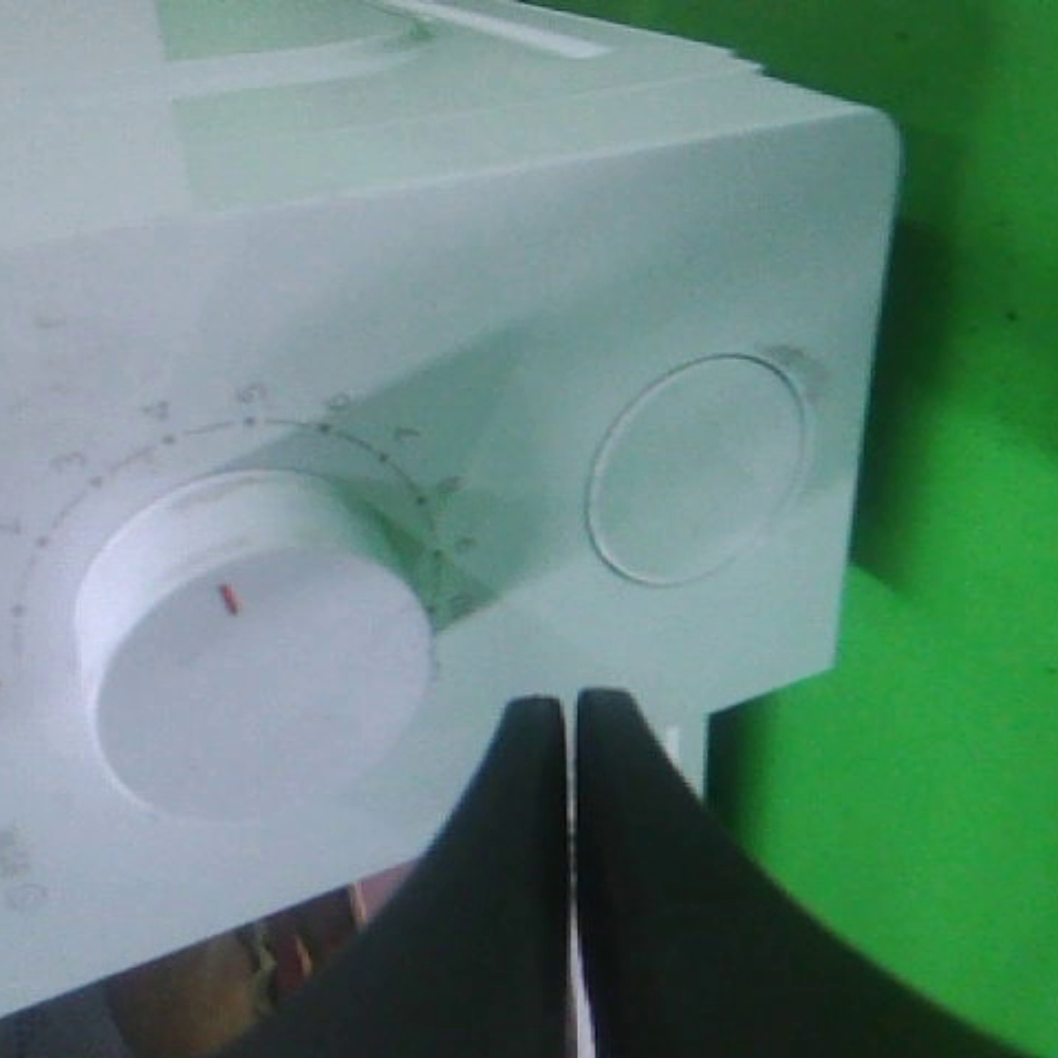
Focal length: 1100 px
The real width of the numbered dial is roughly 3.3 cm.
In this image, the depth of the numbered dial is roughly 11.4 cm.
